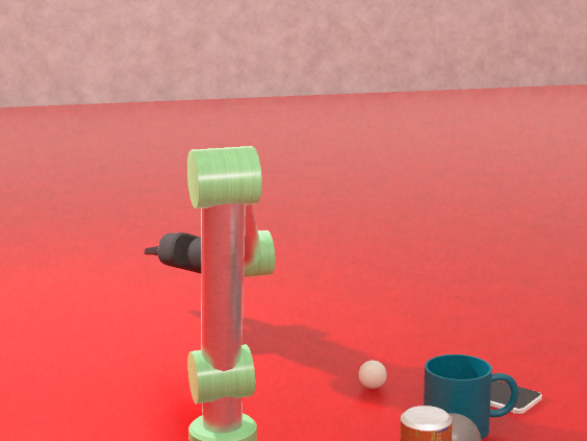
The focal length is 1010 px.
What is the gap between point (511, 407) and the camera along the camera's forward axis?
1.277m

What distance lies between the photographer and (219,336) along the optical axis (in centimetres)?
116.5

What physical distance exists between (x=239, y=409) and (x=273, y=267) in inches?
10.07

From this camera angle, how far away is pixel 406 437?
101.5 centimetres

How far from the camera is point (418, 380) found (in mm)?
1439

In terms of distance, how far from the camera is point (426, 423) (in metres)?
1.007

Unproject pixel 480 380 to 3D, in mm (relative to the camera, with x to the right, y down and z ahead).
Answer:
(230, 196, 1232)

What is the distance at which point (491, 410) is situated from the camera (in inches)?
50.45

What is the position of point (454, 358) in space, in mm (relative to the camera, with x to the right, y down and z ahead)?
(210, 179, 1306)

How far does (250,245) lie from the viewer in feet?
4.278

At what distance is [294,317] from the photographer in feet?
5.567

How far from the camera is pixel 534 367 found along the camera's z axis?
1477mm

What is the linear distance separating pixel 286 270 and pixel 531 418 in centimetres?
73.5

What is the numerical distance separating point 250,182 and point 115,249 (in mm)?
1077

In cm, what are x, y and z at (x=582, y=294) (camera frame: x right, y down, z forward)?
(51.8, 13.2, 179.3)
